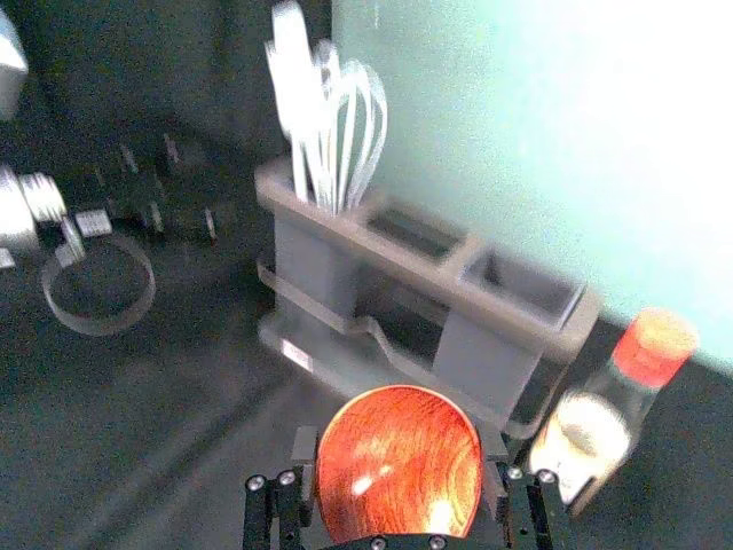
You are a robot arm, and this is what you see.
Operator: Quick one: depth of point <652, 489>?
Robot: It's roughly 34.9 centimeters from the lens.
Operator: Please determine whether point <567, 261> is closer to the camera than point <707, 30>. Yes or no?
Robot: No
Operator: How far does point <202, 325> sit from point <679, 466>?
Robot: Close to 42.9 centimeters.
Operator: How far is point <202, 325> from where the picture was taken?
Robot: Close to 41.9 centimeters.
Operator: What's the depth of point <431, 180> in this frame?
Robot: 90.1 centimeters from the camera.
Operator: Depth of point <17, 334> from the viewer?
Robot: Point <17, 334> sits about 39.0 centimeters away.
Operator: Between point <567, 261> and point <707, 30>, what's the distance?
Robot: The distance is about 38.6 centimeters.
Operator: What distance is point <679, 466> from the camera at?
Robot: The depth is 36.8 centimeters.
